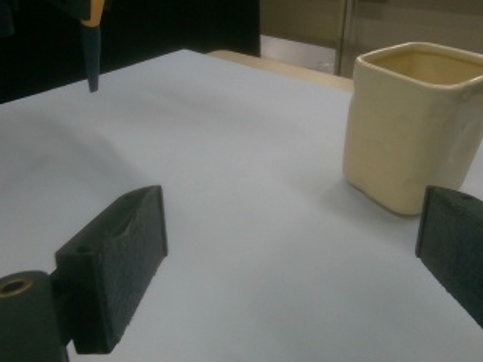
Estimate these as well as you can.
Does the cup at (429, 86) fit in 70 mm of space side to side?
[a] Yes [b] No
b
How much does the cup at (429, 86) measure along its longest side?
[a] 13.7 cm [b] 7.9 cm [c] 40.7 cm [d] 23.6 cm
a
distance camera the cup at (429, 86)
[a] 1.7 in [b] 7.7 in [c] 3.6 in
b
